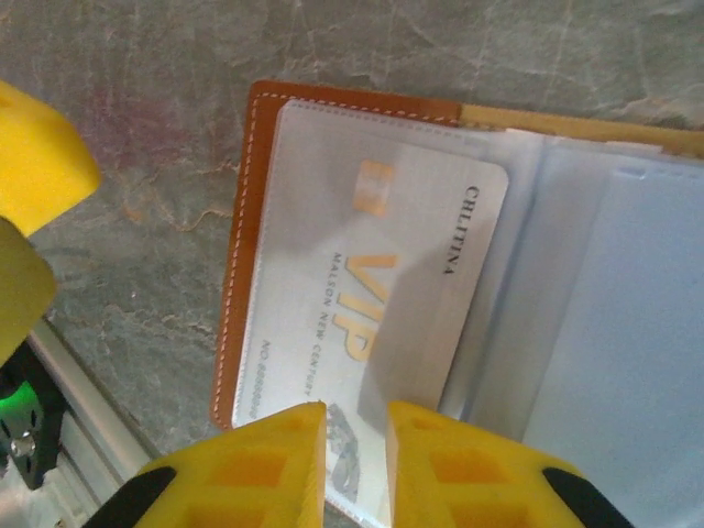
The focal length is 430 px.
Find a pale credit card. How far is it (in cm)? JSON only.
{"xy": [380, 220], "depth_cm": 9.3}
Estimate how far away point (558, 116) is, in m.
0.078
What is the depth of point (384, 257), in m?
0.094
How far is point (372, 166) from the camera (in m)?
0.093
